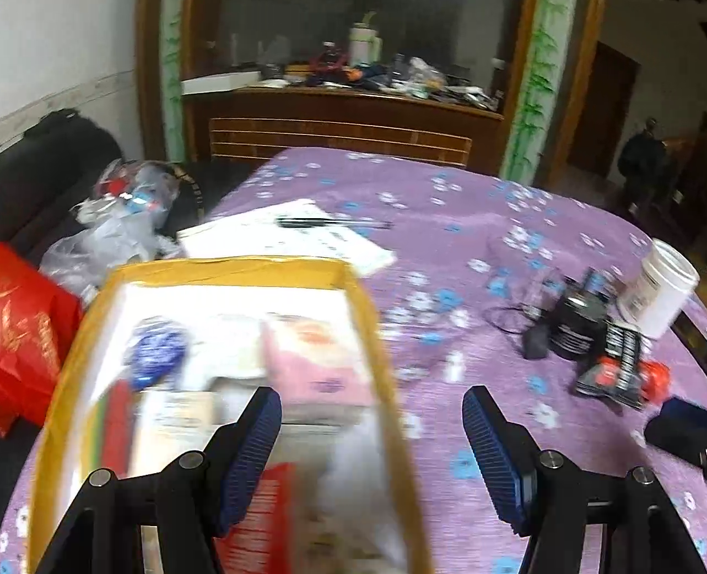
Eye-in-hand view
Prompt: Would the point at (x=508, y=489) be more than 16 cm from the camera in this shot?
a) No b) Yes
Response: a

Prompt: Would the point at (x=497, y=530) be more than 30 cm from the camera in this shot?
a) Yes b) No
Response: b

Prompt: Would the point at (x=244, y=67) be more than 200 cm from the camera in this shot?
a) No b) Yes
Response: a

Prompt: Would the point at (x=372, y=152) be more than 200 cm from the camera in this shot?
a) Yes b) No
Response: b

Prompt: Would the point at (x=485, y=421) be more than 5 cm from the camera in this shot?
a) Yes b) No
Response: a

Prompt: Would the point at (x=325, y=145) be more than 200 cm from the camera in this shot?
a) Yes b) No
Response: b

